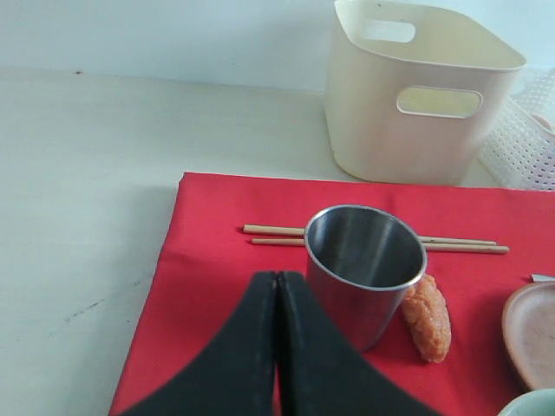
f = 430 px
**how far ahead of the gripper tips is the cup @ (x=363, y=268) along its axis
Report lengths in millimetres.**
177 millimetres.

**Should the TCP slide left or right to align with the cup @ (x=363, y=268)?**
Right.

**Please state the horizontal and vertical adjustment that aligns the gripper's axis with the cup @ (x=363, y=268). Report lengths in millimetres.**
64 millimetres to the right, 96 millimetres down.

